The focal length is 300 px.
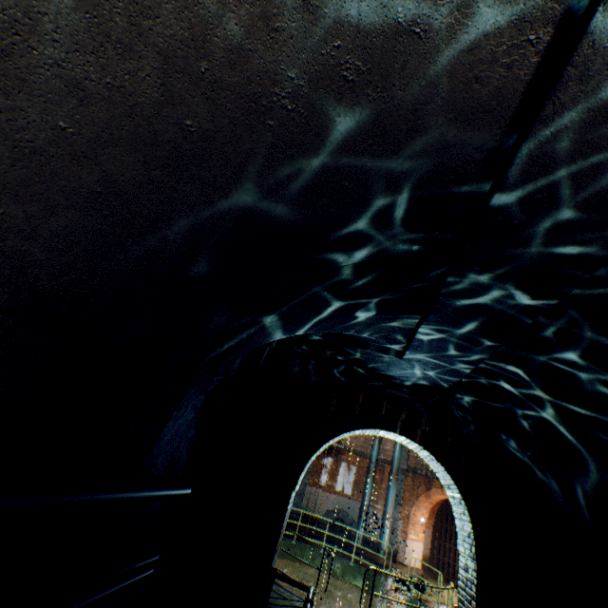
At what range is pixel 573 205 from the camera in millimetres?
1667

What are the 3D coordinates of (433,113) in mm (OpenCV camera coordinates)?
(634, -931, 1485)

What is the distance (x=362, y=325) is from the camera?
11.4 feet

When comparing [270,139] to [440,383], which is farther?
[440,383]

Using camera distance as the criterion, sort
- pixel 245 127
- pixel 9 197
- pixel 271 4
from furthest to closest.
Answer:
pixel 245 127 → pixel 271 4 → pixel 9 197

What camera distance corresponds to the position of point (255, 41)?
1.07 meters

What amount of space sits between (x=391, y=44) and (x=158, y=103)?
94cm

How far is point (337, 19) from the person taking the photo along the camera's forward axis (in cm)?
111

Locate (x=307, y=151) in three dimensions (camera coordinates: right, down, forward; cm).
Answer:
(2, -75, 150)

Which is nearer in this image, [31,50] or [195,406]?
[31,50]

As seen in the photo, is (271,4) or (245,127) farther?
(245,127)

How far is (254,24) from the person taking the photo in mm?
1036

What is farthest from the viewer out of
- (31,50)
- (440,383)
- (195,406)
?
(440,383)

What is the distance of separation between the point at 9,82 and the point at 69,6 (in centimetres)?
26

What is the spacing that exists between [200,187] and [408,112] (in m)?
1.05

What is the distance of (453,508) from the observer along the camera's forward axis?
594 centimetres

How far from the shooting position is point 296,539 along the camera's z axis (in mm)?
14375

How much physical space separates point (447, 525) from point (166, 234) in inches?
896

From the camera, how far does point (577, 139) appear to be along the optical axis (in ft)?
4.60

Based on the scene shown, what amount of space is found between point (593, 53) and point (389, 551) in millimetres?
20830

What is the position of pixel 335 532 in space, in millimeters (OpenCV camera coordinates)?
(1791, 12859, 17109)

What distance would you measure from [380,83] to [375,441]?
20.4 meters

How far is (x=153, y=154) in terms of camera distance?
1166mm
